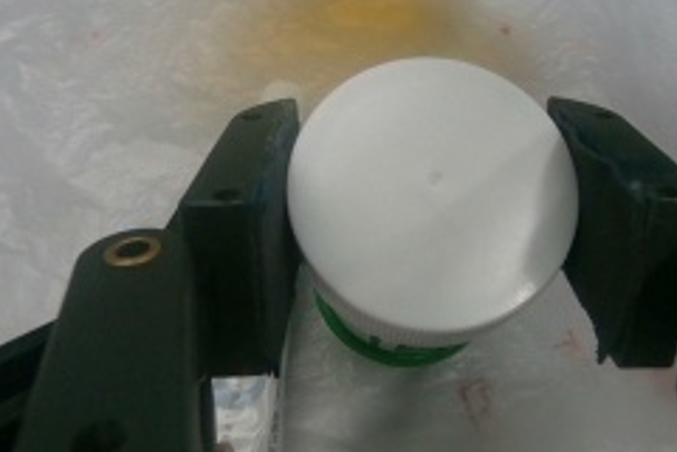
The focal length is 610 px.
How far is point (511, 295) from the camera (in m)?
0.089
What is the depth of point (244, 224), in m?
0.077
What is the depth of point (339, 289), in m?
0.088
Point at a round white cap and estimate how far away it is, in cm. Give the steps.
Location: (432, 179)
Opposite edges: (368, 70), (494, 323)
Span in pixels = sqrt((494 - 368)**2 + (323 - 70)**2) = 283 px
Real span ~ 4.6 cm
Distance = focal length * real span / span in pixels = 610 * 4.6 / 283 = 9.9 cm
